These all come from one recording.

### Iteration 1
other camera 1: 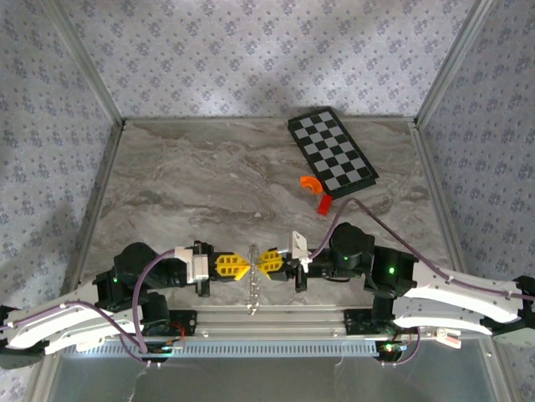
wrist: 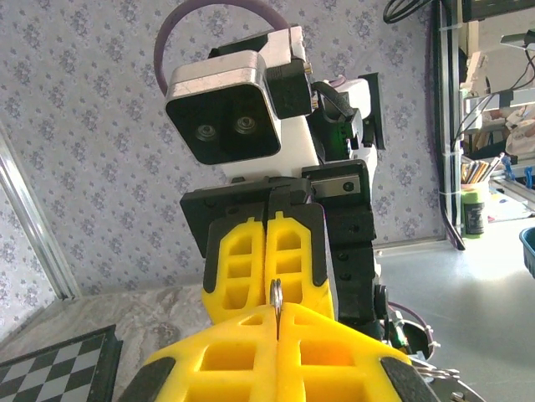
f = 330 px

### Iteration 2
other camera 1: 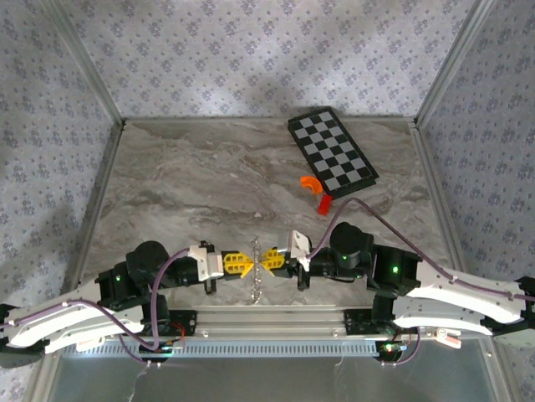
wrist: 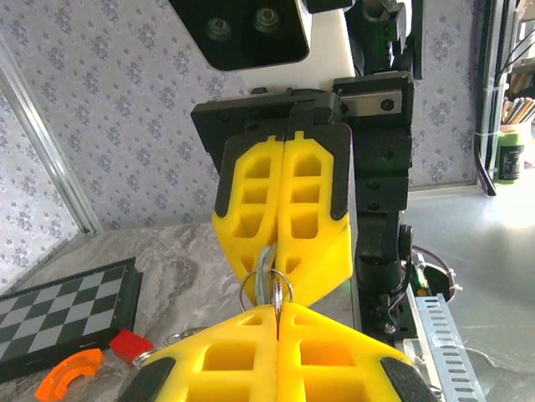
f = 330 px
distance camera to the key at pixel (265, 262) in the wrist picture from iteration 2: 0.110 m.
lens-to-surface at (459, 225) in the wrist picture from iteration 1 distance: 0.726 m.
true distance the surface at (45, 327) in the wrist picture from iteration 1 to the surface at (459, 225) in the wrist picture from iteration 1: 0.965 m.
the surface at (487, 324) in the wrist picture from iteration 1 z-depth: 0.504 m.
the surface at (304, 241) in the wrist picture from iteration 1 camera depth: 0.138 m.
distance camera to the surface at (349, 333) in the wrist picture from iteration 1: 0.072 m.
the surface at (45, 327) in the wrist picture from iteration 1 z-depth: 0.741 m.
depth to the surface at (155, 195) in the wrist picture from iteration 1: 0.813 m.
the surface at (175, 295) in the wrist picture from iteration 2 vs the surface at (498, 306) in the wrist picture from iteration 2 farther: The surface at (175, 295) in the wrist picture from iteration 2.
